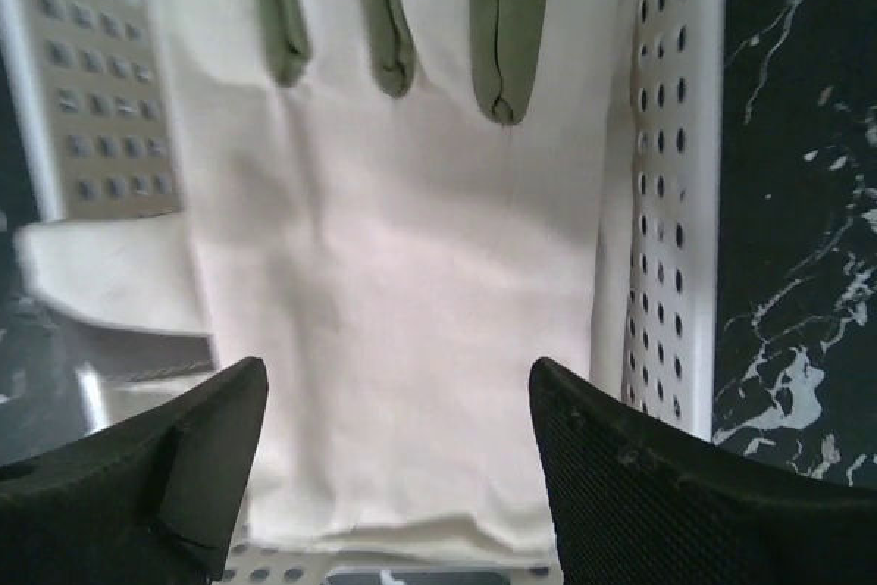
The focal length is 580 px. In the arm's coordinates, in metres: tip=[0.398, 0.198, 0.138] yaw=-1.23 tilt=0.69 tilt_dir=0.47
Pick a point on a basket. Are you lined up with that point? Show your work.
Basket: at (69, 2)
Spot straight below the gripper: (415, 327)
Offset right in the image ≈ -0.119 m
Offset up in the image ≈ 0.108 m
Image right, in the arm's axes = (cos(yaw), sin(yaw)) = (cos(-1.23), sin(-1.23)) = (0.334, -0.942)
Image up, in the arm's axes = (-sin(yaw), cos(yaw)) = (0.942, 0.334)
Move = offset right × image right + offset up × image up = -0.119 × (0.334, -0.942) + 0.108 × (0.942, 0.334) = (0.062, 0.148) m
Goal = tip + move = (0.398, 0.198) + (0.062, 0.148) = (0.460, 0.346) m
Distance to move = √(0.062² + 0.148²) = 0.160 m
Lined up (within 0.02 m)? 0.160 ≥ 0.02, so no
